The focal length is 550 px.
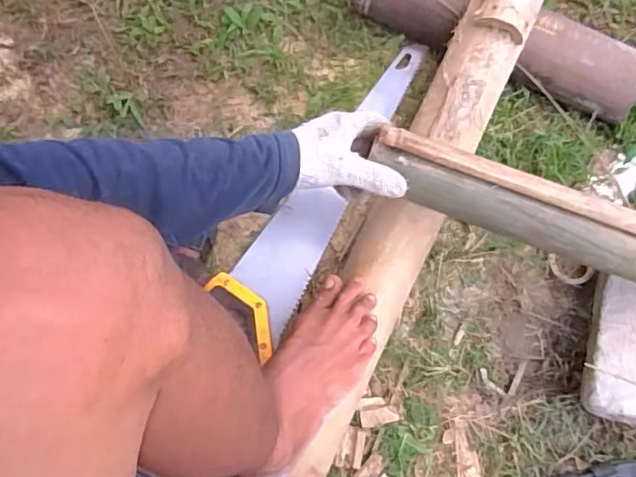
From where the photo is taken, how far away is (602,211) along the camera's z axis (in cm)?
57.5

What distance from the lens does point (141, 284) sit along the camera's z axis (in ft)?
0.720

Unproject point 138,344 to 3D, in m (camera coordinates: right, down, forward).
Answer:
(-0.069, 0.042, 0.218)

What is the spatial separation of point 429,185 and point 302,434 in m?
0.292

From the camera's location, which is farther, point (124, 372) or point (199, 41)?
point (199, 41)

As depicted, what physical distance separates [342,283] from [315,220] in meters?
0.165

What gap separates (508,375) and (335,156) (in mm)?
394

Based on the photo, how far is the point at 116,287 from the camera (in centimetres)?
20.6

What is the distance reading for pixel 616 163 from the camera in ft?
2.592

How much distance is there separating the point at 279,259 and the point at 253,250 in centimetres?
4.0

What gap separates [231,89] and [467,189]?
17.42 inches

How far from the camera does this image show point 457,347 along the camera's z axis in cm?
73.6

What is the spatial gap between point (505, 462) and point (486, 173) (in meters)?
0.375

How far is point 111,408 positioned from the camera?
21.7 cm

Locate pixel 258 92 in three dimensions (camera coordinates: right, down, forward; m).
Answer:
(-0.086, -0.218, 0.869)

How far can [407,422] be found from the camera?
690 millimetres

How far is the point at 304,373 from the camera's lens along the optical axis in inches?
22.68

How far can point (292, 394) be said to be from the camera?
0.559m

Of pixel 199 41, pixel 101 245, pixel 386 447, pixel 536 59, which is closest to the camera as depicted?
pixel 101 245

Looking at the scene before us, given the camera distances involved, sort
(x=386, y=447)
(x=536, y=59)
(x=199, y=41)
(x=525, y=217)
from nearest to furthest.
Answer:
(x=525, y=217)
(x=386, y=447)
(x=536, y=59)
(x=199, y=41)

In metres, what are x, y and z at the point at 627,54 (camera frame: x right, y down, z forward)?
(0.439, -0.256, 0.774)

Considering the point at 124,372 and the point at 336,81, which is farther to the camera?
the point at 336,81
